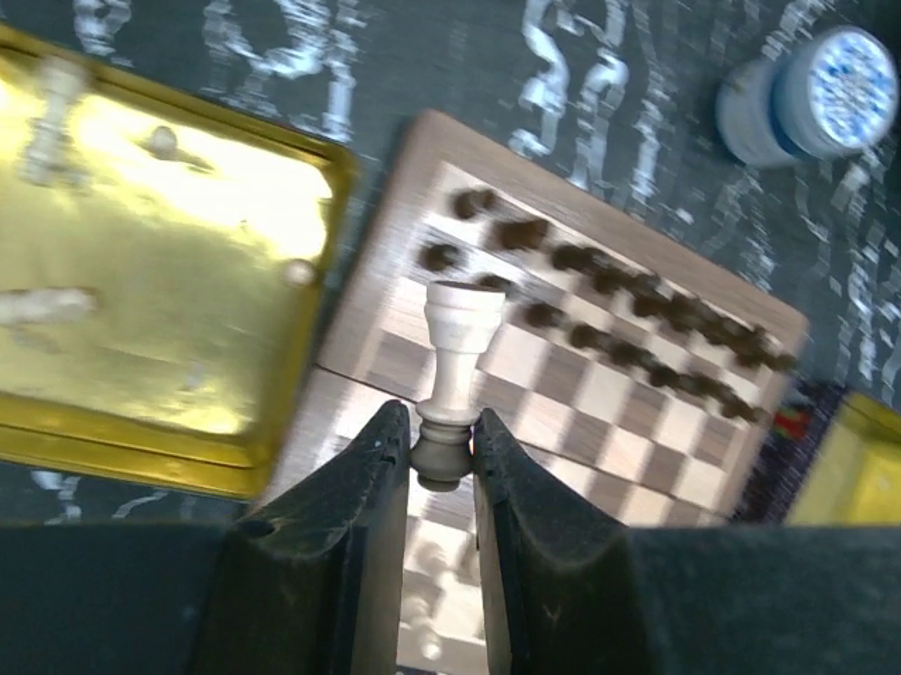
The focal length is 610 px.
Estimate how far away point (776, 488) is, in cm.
39.2
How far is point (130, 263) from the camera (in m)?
0.29
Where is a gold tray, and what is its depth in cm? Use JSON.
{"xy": [138, 390], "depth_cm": 30.0}
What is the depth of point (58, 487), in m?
0.30
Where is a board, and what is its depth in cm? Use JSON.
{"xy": [641, 443], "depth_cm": 37.2}
